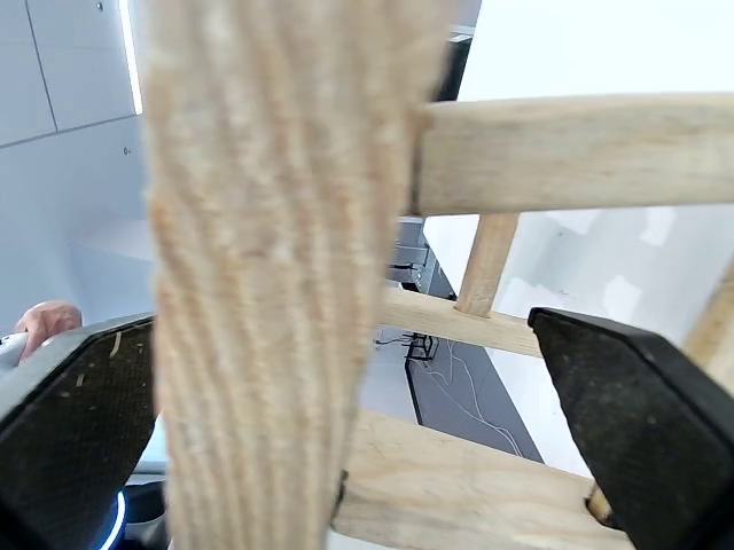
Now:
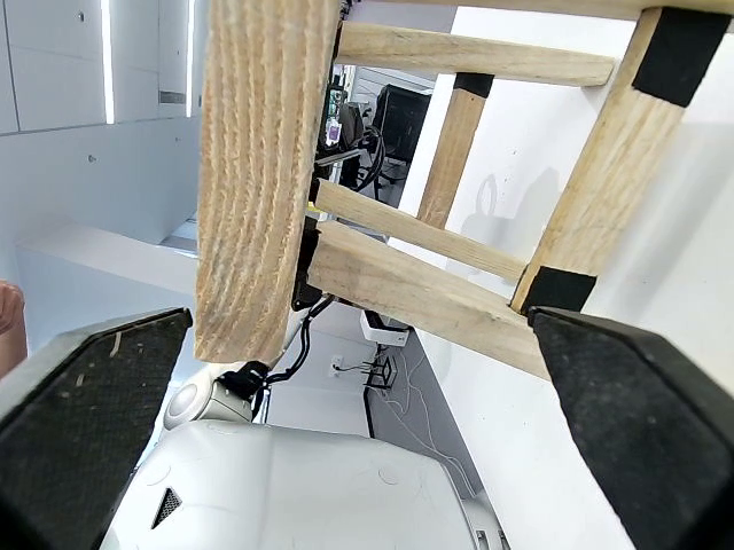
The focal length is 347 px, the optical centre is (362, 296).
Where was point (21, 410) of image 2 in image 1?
on the gripper
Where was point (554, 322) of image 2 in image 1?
on the gripper
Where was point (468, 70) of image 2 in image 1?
moved
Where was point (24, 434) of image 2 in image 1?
on the gripper
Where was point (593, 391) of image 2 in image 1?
on the gripper
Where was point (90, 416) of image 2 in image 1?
on the gripper
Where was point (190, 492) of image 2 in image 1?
hidden
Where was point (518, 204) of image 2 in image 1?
hidden
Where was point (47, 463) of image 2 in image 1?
on the gripper
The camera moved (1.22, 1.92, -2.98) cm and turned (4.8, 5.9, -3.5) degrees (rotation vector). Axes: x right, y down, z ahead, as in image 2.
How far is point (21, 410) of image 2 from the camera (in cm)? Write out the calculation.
In image 1: it moves with the camera, so can't triangulate
Depth by eye ≈ 5.1 cm
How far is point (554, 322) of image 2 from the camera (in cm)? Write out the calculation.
In image 1: it moves with the camera, so can't triangulate
Depth by eye ≈ 8.5 cm
